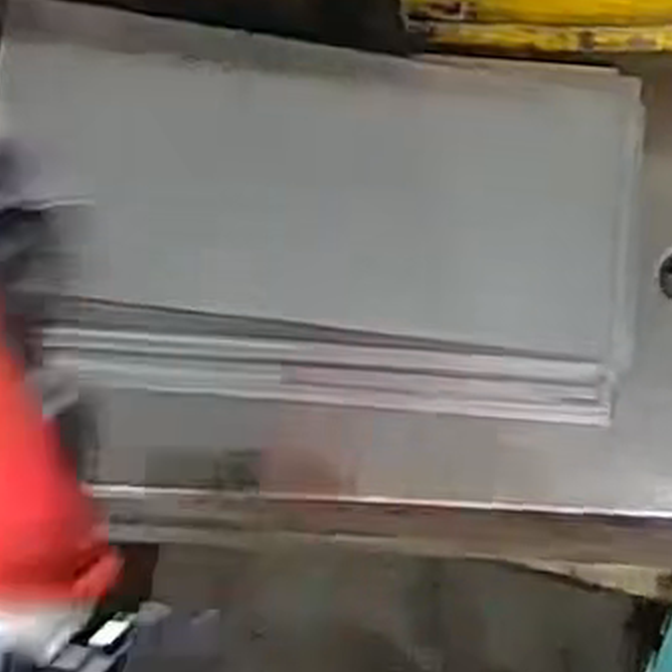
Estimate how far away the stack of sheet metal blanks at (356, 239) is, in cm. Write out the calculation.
Edges: (0, 123), (638, 194)
Physical span ≈ 27.7 cm
Span in pixels = √((638 - 0)² + (194 - 123)²) = 642 px
Focal length ≈ 1220 px
Depth = focal length · physical span / span in pixels = 1220 · 27.7 / 642 = 52.6 cm
